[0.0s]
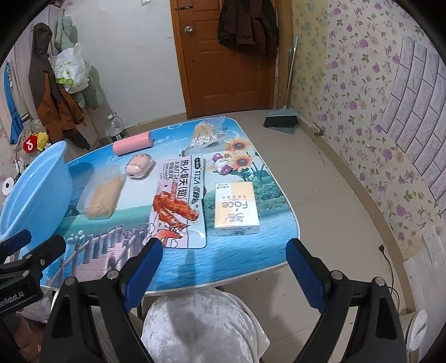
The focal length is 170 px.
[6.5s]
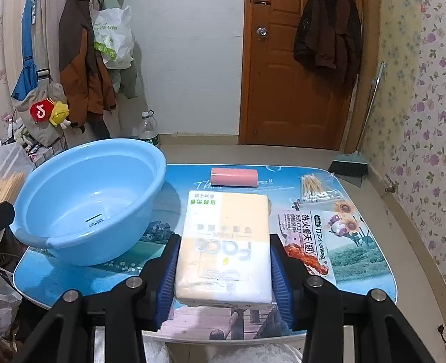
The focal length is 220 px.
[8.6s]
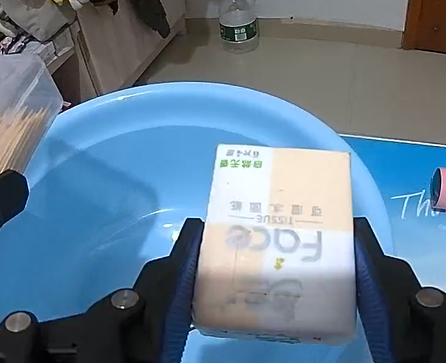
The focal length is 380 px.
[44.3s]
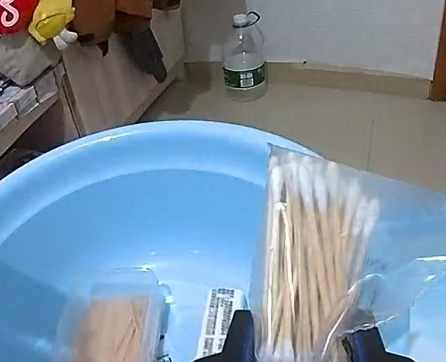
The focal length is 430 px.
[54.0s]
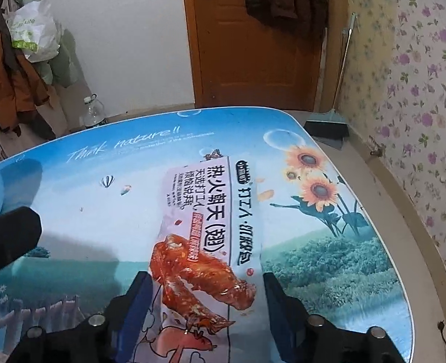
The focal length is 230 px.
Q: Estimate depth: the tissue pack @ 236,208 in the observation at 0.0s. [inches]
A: 7.3 inches
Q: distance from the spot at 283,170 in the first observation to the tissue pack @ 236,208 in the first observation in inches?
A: 36.8 inches
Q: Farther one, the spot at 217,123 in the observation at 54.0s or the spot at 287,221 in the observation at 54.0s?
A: the spot at 217,123 in the observation at 54.0s
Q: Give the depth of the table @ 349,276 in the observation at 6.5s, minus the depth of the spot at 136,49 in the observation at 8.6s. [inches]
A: -40.7 inches
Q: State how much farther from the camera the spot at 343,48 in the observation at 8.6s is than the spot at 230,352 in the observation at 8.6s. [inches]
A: 47.9 inches
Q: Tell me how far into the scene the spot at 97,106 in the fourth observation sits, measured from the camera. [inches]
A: 47.5 inches
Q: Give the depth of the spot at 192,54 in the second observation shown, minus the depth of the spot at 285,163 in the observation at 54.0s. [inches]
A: 45.4 inches
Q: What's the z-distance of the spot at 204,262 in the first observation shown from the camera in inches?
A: 6.6 inches
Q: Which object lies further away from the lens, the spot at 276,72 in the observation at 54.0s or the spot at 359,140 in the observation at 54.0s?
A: the spot at 276,72 in the observation at 54.0s
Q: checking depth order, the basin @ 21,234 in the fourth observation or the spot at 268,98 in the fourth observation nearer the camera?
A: the basin @ 21,234 in the fourth observation
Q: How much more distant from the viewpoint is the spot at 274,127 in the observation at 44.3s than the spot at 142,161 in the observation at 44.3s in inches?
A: 45.3 inches
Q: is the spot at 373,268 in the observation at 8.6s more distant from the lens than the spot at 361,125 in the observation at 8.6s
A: nope
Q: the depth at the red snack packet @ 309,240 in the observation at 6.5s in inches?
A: 11.8 inches
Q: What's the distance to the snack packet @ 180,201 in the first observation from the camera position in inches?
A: 8.5 inches
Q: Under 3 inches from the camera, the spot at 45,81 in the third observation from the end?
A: nope
